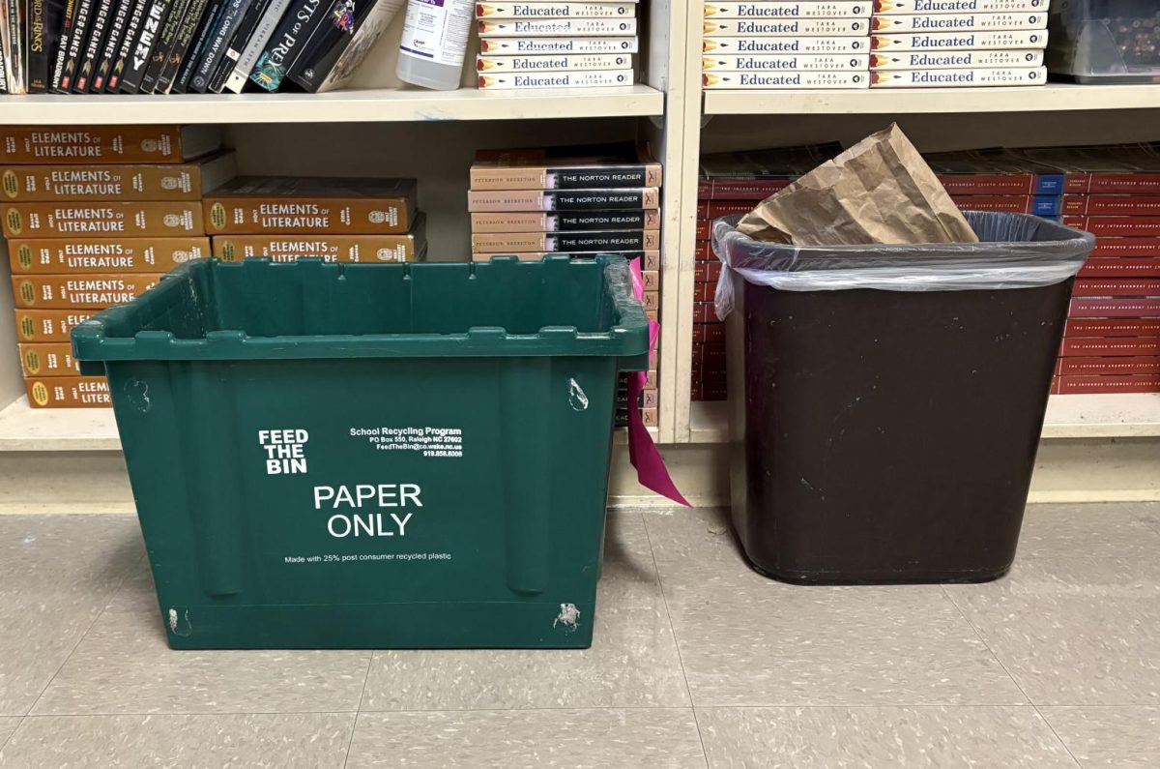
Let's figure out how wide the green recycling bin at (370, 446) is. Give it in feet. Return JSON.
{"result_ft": 1.5}
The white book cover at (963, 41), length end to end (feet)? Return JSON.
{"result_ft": 0.6}
